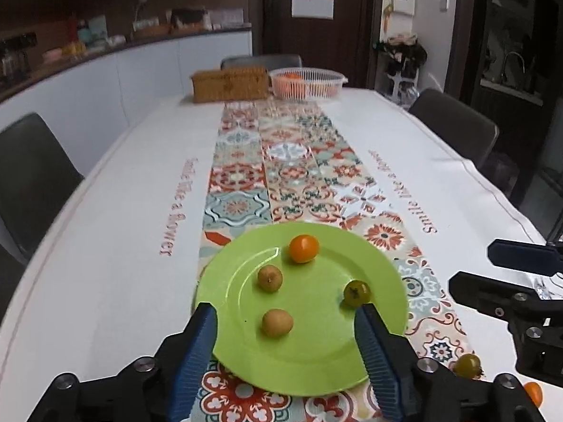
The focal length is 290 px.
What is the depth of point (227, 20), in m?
1.561
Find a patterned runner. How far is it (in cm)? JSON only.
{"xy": [251, 206], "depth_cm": 43.6}
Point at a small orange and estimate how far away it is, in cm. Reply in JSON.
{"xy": [304, 248], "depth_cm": 32.8}
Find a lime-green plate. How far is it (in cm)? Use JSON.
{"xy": [313, 367], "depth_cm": 23.7}
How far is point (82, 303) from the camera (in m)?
0.289
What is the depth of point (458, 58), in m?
1.360
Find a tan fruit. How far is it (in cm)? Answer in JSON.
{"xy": [277, 322], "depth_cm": 25.6}
